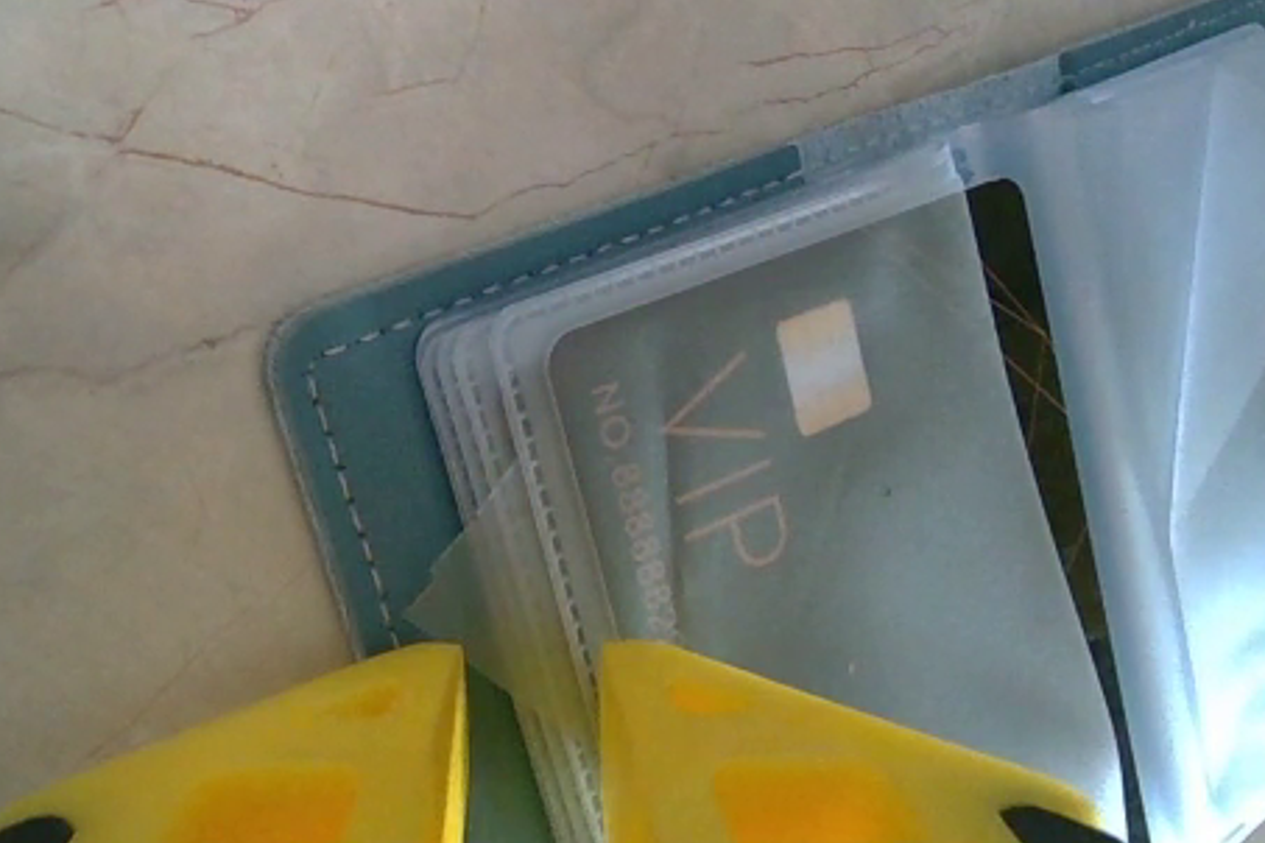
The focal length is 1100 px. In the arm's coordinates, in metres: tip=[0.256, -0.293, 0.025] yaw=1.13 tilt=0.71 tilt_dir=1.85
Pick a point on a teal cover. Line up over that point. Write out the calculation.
Teal cover: pixel (356, 422)
Going straight down, the gripper lands at: (526, 698)
Gap right in the picture ≈ -0.012 m
Gap up in the picture ≈ 0.024 m
Picture right, in the arm's axes = (cos(yaw), sin(yaw)) = (cos(1.13), sin(1.13)) = (0.427, 0.904)
Picture up, in the arm's axes = (-sin(yaw), cos(yaw)) = (-0.904, 0.427)
Move = gap right × picture right + gap up × picture up = -0.012 × (0.427, 0.904) + 0.024 × (-0.904, 0.427) = (-0.027, -0.001) m
Target = tip + move = (0.256, -0.293) + (-0.027, -0.001) = (0.229, -0.294) m
Length of the move = √((-0.027)² + (-0.001)²) = 0.027 m
Already lined up (within 0.02 m)? 0.027 ≥ 0.02, so no
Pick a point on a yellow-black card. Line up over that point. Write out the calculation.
Yellow-black card: pixel (1026, 339)
Going straight down, the gripper lands at: (526, 698)
Gap right in the picture ≈ 0.055 m
Gap up in the picture ≈ 0.029 m
Picture right, in the arm's axes = (cos(yaw), sin(yaw)) = (cos(1.13), sin(1.13)) = (0.427, 0.904)
Picture up, in the arm's axes = (-sin(yaw), cos(yaw)) = (-0.904, 0.427)
Move = gap right × picture right + gap up × picture up = 0.055 × (0.427, 0.904) + 0.029 × (-0.904, 0.427) = (-0.003, 0.062) m
Target = tip + move = (0.256, -0.293) + (-0.003, 0.062) = (0.253, -0.231) m
Length of the move = √((-0.003)² + 0.062²) = 0.062 m
Already lined up (within 0.02 m)? 0.062 ≥ 0.02, so no
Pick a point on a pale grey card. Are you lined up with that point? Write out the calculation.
Pale grey card: pixel (844, 506)
Going straight down, the gripper lands at: (526, 698)
Gap right in the picture ≈ 0.029 m
Gap up in the picture ≈ 0.015 m
Picture right, in the arm's axes = (cos(yaw), sin(yaw)) = (cos(1.13), sin(1.13)) = (0.427, 0.904)
Picture up, in the arm's axes = (-sin(yaw), cos(yaw)) = (-0.904, 0.427)
Move = gap right × picture right + gap up × picture up = 0.029 × (0.427, 0.904) + 0.015 × (-0.904, 0.427) = (-0.001, 0.033) m
Target = tip + move = (0.256, -0.293) + (-0.001, 0.033) = (0.255, -0.260) m
Length of the move = √((-0.001)² + 0.033²) = 0.033 m
Lined up (within 0.02 m)? 0.033 ≥ 0.02, so no
